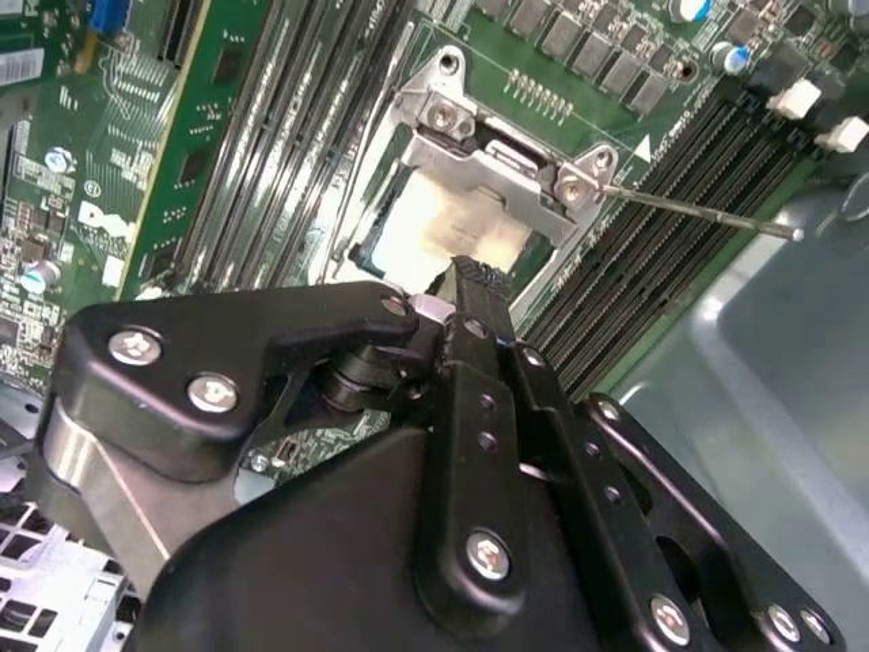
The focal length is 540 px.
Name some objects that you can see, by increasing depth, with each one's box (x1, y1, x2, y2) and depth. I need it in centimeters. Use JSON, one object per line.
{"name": "black memory slot", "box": [158, 0, 201, 68], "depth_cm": 14.1}
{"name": "white plastic connector", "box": [767, 79, 821, 120], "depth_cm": 14.3}
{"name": "green motherboard", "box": [0, 0, 869, 397], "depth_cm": 14.5}
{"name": "cylindrical capacitor", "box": [710, 42, 751, 76], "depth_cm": 14.7}
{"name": "white plastic connector", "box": [816, 117, 869, 153], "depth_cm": 14.8}
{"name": "black memory slot", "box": [528, 80, 816, 399], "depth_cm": 16.6}
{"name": "cylindrical capacitor", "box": [19, 261, 61, 295], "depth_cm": 18.1}

